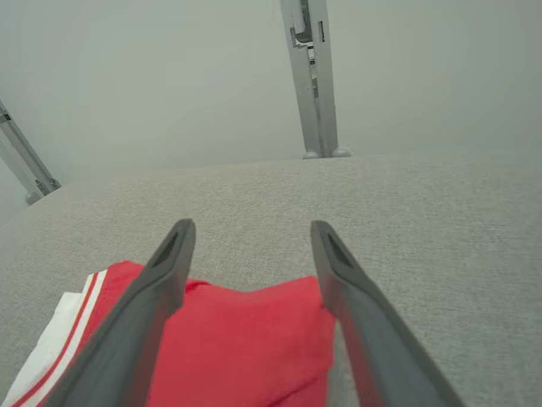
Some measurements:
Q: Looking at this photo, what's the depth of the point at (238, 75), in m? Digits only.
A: 0.644
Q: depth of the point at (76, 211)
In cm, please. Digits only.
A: 41.4
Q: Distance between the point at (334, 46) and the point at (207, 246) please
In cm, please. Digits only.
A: 48.6
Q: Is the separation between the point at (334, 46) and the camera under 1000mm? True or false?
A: true
